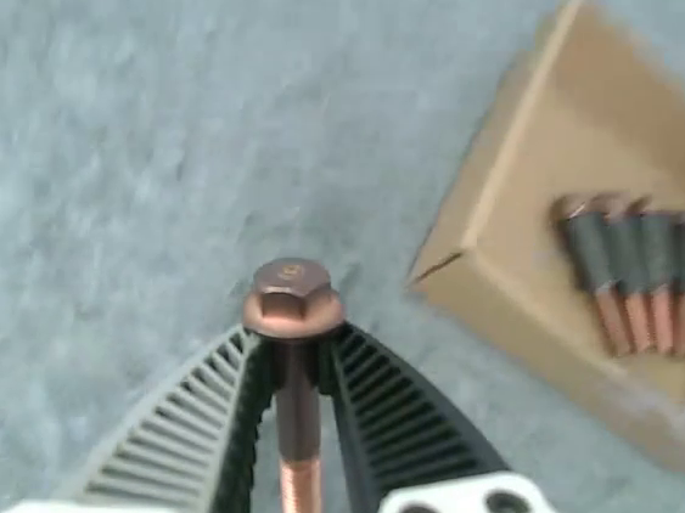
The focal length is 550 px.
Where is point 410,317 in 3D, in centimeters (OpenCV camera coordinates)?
(2.4, 2.1, 19.0)

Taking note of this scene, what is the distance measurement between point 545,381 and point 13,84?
205mm

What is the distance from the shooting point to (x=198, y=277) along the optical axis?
6.88 inches

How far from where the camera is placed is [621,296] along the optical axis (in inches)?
8.73

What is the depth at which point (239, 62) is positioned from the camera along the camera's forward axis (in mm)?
198

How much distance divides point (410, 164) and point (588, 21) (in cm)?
9.9

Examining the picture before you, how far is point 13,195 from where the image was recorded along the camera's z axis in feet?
0.548

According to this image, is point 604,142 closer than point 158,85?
No

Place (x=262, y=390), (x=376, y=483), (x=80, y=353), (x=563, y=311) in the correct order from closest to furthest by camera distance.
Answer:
(x=376, y=483) → (x=262, y=390) → (x=80, y=353) → (x=563, y=311)

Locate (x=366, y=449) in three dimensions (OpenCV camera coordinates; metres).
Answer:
(0.004, 0.032, 0.090)

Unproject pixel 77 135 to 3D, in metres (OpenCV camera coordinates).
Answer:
(-0.085, -0.039, 0.177)

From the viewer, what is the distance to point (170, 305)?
0.559ft

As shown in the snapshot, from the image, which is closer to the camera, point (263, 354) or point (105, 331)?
point (263, 354)

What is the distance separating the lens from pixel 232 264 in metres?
0.179

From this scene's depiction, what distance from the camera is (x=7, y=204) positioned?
166 mm

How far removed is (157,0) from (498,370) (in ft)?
0.582

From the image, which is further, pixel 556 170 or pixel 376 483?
pixel 556 170

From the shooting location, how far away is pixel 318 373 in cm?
11.8

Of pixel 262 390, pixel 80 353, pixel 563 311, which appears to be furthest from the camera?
pixel 563 311

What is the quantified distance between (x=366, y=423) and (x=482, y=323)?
0.105m

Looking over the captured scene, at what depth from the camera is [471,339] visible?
0.637 feet

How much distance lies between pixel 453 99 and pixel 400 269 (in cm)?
7.5

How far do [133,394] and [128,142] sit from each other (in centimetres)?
8.1
